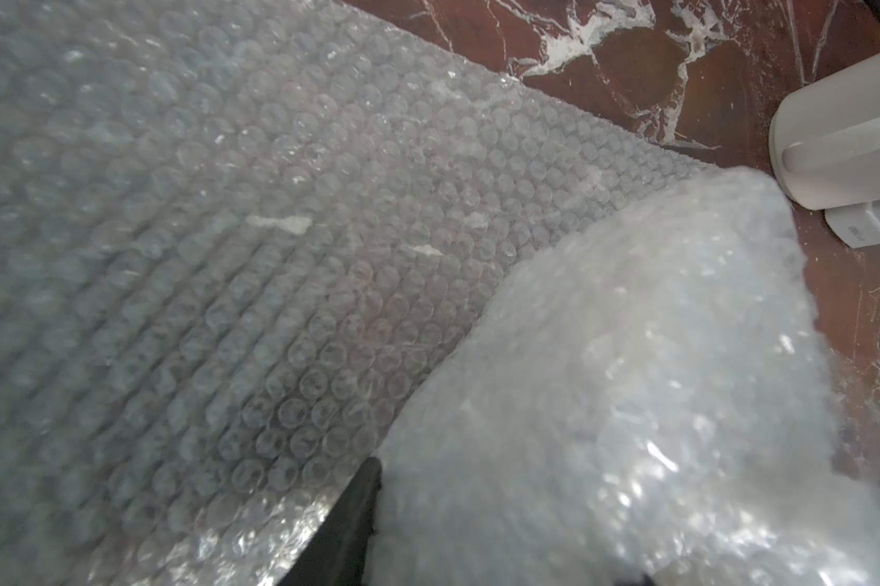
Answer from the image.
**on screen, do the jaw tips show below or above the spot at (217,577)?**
Above

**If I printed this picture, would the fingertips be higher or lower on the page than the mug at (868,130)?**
Lower

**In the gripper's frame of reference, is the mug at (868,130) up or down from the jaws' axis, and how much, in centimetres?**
Up 6.6cm

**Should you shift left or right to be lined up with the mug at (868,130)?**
Right

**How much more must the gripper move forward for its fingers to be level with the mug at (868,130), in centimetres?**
~13.6cm

